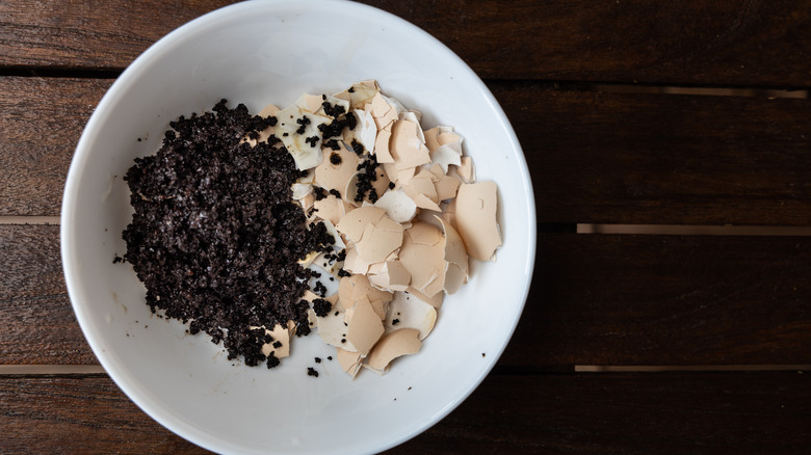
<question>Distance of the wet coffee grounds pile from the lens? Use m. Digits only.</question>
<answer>0.254</answer>
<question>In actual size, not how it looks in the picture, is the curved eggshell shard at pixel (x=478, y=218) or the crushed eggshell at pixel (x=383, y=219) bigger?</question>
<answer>crushed eggshell</answer>
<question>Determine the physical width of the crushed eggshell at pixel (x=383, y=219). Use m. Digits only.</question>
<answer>0.072</answer>
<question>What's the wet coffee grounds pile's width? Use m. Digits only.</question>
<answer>0.076</answer>
